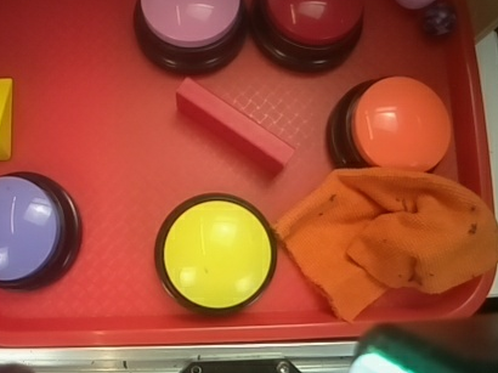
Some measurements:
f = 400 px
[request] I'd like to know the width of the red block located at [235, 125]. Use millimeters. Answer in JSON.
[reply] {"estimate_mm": 24}
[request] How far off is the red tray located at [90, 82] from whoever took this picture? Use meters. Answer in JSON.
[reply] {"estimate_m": 0.315}
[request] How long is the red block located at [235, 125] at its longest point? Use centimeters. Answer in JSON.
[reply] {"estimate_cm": 9.3}
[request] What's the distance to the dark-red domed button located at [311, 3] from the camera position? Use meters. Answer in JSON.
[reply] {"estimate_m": 0.285}
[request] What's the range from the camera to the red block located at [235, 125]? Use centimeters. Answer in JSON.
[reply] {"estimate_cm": 28.2}
